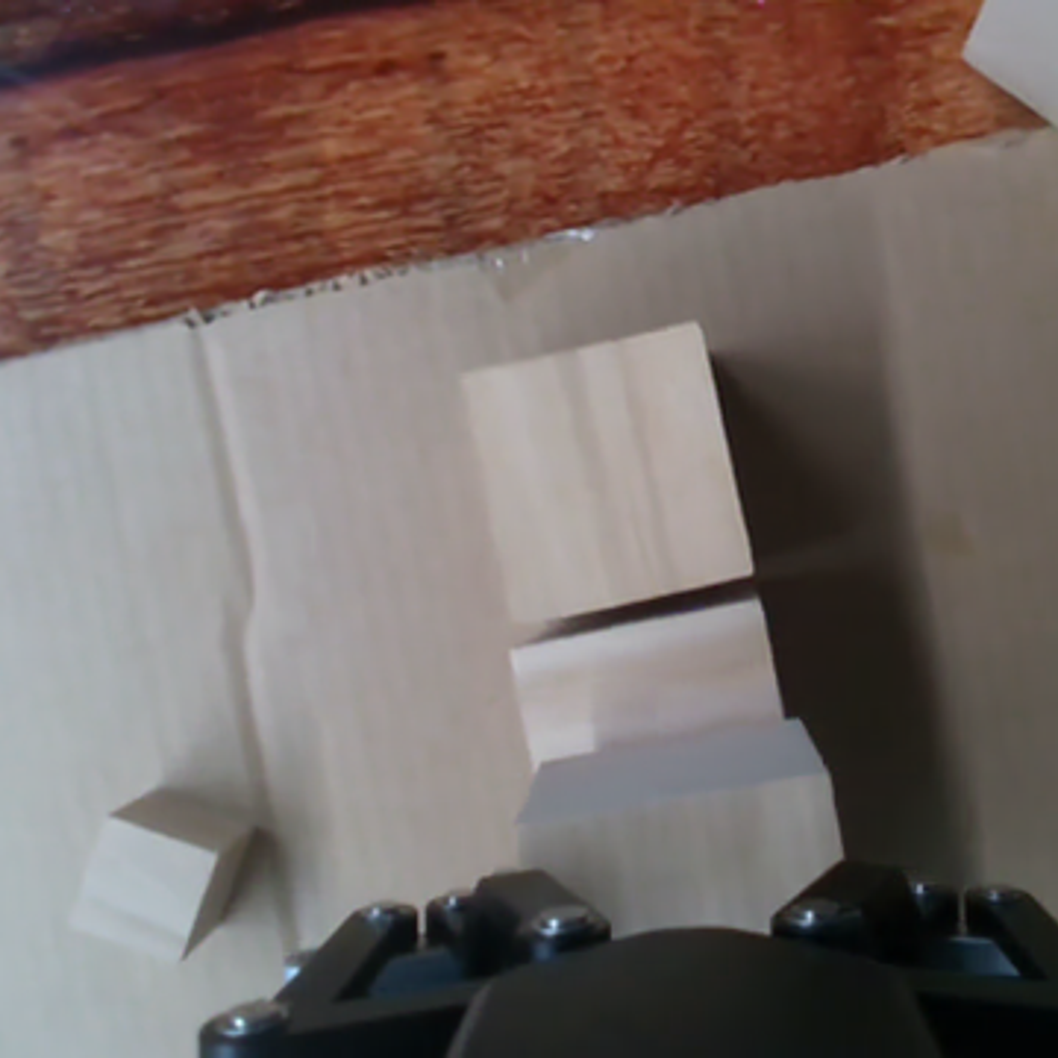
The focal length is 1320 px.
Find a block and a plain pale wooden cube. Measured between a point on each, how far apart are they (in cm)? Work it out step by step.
Block: at (598, 427), depth ≈ 30.8 cm
Plain pale wooden cube: at (656, 677), depth ≈ 30.9 cm
Offset across the image ≈ 6.0 cm
Depth offset = 30.9 - 30.8 = 0.1 cm
Straight-line distance = √(offset across the image² + depth offset²) = √(6.0² + 0.1²) = 6.0 cm
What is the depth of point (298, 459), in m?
0.368
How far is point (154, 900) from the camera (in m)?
0.338
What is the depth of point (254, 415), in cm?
36.8
